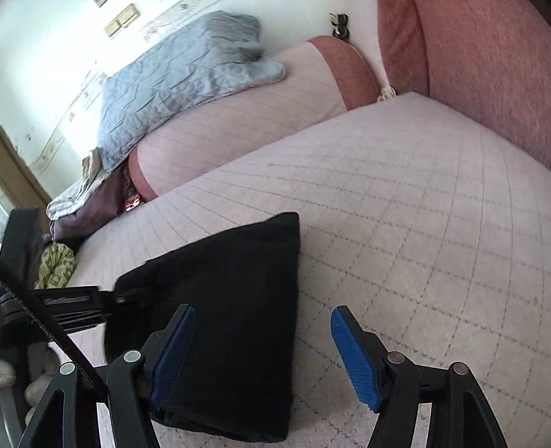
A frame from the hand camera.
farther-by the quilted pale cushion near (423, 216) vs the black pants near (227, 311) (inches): 1.2
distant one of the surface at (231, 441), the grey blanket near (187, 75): grey blanket near (187, 75)
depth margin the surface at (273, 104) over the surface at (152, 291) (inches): 13.4
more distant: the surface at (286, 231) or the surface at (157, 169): surface at (157, 169)
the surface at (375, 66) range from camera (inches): 19.0
